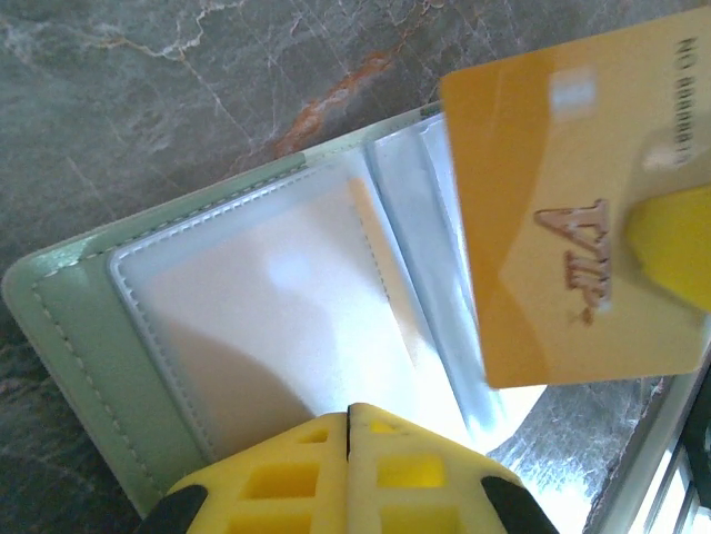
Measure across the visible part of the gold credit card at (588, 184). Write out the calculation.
True span ≈ 7.9 cm
Edge pixels: (575, 41), (606, 379)
Span in the image = sqrt((606 - 575)^2 + (379 - 41)^2) = 339 px
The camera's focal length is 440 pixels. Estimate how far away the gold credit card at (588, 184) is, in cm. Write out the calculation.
Depth = focal length * true span / span in the image = 440 * 7.9 / 339 = 10.3 cm
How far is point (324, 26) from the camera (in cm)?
11.3
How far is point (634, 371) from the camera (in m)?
0.106
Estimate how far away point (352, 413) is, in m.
0.086
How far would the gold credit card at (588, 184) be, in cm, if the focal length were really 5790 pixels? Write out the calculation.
Depth = focal length * true span / span in the image = 5790 * 7.9 / 339 = 134.9 cm
